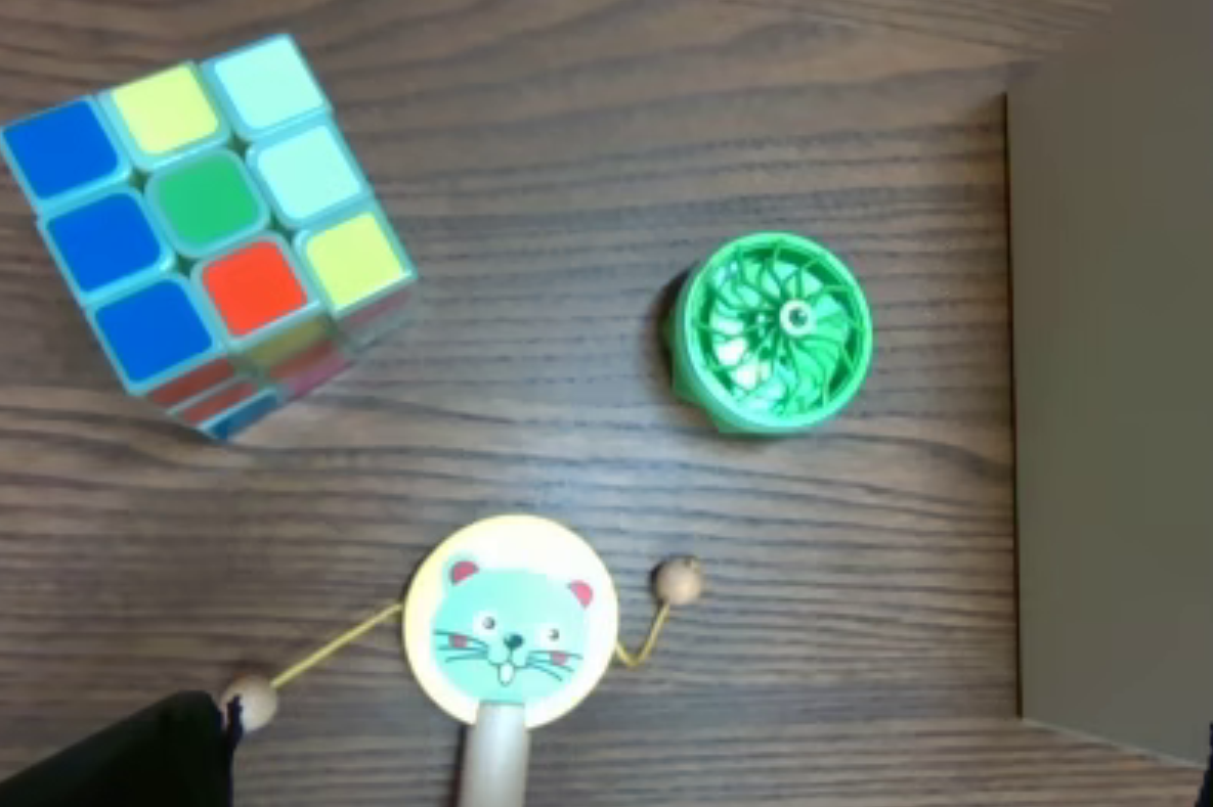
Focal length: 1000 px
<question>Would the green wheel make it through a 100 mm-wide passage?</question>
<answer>Yes.</answer>
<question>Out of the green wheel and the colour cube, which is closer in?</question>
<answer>The colour cube.</answer>
